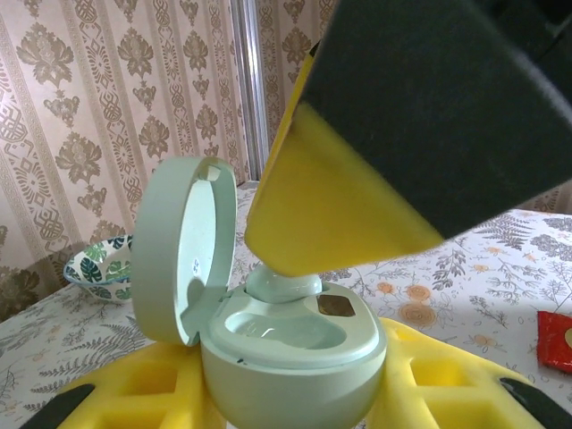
From the camera, how far is the mint case @ <295, 366>?
Its depth is about 2.3 inches.
depth check: the spot at pixel <224, 382> beyond the lid @ <192, 251>?
no
What distance separates the spot at pixel <83, 139> from the spot at pixel <93, 29>?
Roughly 6.2 inches.
camera to the spot at pixel <93, 29> distance pls
It's roughly 19.3 inches from the lens.
Camera-to-spot at pixel <83, 139> range?
It's about 19.7 inches away.
